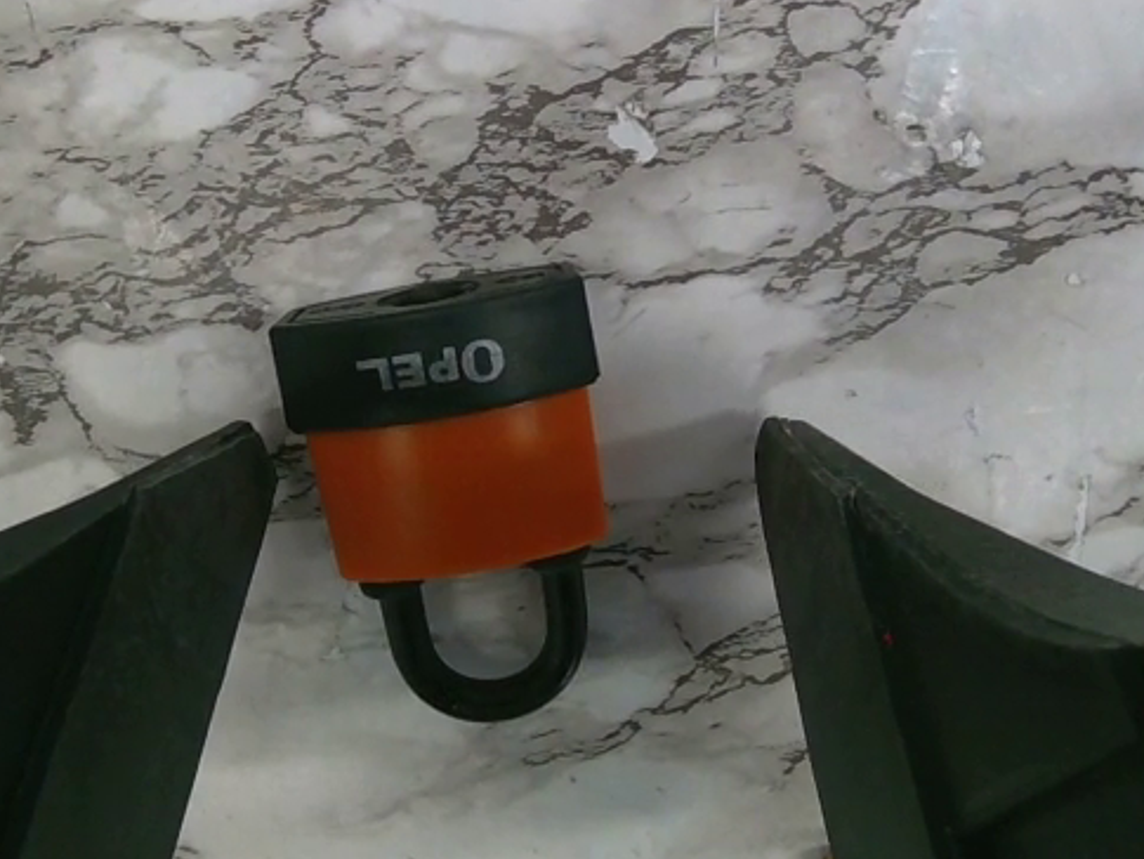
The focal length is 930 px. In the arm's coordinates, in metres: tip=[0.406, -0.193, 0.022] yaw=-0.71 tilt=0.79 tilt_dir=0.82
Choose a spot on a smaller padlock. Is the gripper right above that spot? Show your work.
Smaller padlock: pixel (435, 395)
Spot straight below the gripper: (511, 441)
Gap right in the image ≈ -0.011 m
Gap up in the image ≈ 0.011 m
Image right, in the arm's axes = (cos(yaw), sin(yaw)) = (cos(-0.71), sin(-0.71)) = (0.758, -0.652)
Image up, in the arm's axes = (-sin(yaw), cos(yaw)) = (0.652, 0.758)
Move = gap right · image right + gap up · image up = -0.011 · (0.758, -0.652) + 0.011 · (0.652, 0.758) = (-0.001, 0.016) m
New position = tip + move = (0.406, -0.193) + (-0.001, 0.016) = (0.405, -0.177) m
Length of the move = √((-0.001)² + 0.016²) = 0.016 m
Lined up (within 0.02 m)? 0.016 < 0.02, so yes
